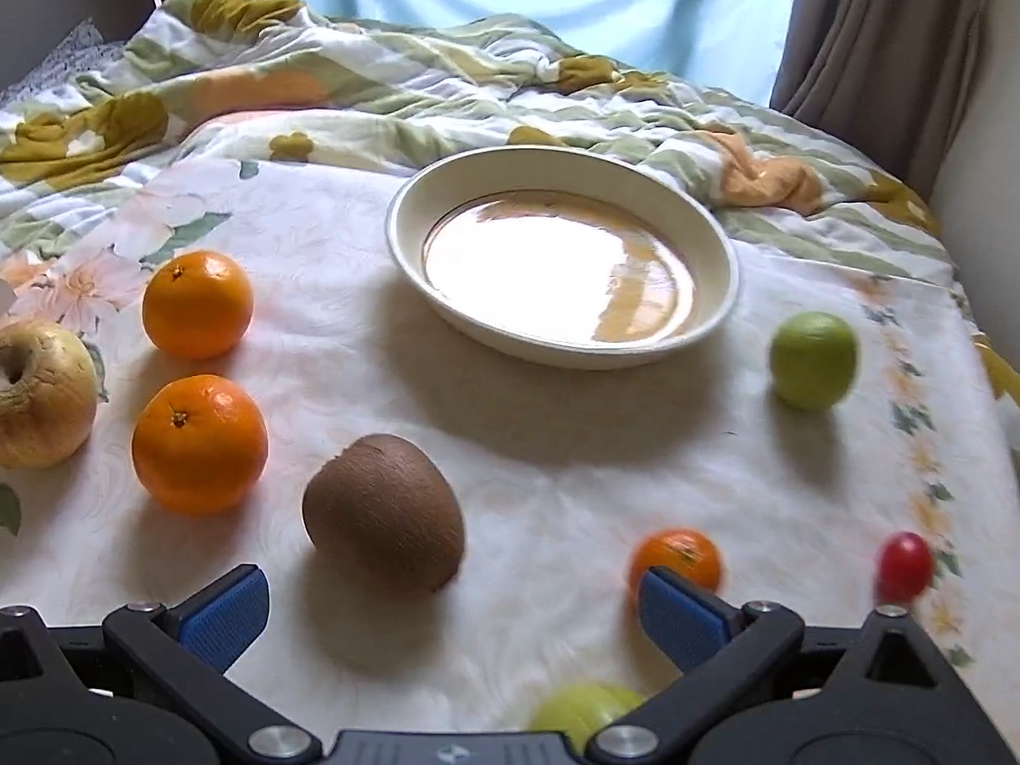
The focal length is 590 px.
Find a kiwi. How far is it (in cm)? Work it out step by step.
Pixel: (378, 510)
Edge pixels: (314, 475), (463, 545)
Apparent size = √((463 - 314)² + (545 - 475)²) = 165 px
True size ≈ 5.7 cm
Distance from the camera = focal length × true size / apparent size = 590 × 5.7 / 165 = 20.4 cm
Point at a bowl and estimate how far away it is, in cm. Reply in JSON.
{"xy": [550, 313], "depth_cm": 29.3}
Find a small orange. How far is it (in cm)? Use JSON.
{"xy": [198, 446], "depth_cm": 20.1}
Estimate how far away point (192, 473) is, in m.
0.200
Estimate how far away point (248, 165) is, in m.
0.401
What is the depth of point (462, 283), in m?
0.304
